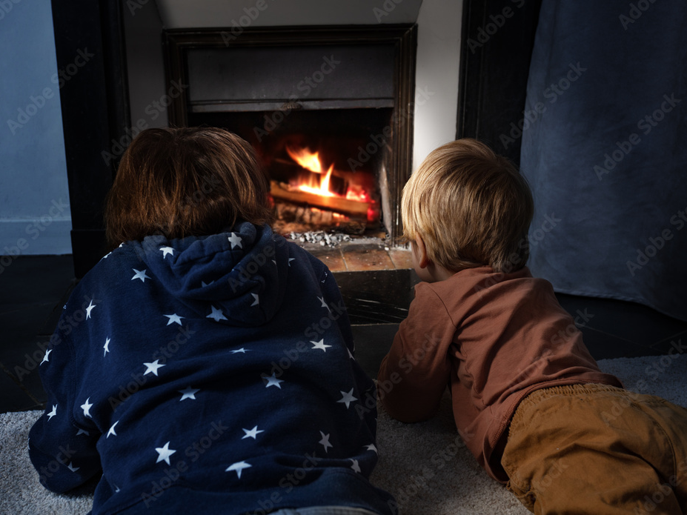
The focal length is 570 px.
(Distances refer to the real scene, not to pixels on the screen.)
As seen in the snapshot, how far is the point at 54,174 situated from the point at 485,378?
6.73 feet

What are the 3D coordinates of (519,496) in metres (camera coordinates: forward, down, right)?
(0.95, 0.40, 0.29)

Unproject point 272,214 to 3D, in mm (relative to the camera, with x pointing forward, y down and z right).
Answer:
(969, -73, -120)

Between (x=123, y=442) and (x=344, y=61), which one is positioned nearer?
(x=123, y=442)

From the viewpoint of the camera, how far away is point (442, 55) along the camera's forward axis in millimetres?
2018

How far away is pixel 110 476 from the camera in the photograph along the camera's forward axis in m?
0.77

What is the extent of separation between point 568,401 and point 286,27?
169 centimetres

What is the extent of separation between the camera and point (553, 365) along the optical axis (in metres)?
0.94

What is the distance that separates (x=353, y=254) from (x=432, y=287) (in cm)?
130

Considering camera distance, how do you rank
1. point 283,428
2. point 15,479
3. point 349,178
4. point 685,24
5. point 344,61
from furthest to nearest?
point 349,178 → point 344,61 → point 685,24 → point 15,479 → point 283,428

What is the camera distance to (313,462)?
75 cm

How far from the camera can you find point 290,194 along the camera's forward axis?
262cm

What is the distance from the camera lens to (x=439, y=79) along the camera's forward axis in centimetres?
206

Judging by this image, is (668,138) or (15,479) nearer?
(15,479)

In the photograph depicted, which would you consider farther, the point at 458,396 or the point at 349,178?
the point at 349,178

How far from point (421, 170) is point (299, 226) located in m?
1.60

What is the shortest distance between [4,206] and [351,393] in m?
2.09

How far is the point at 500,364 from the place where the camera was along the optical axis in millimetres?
972

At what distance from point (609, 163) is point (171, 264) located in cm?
147

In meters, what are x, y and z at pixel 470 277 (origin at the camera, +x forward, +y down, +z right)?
(1.01, 0.04, 0.22)

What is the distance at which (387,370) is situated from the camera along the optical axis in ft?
3.73

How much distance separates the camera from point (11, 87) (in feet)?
7.33

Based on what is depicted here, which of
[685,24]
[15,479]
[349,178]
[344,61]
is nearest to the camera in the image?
[15,479]
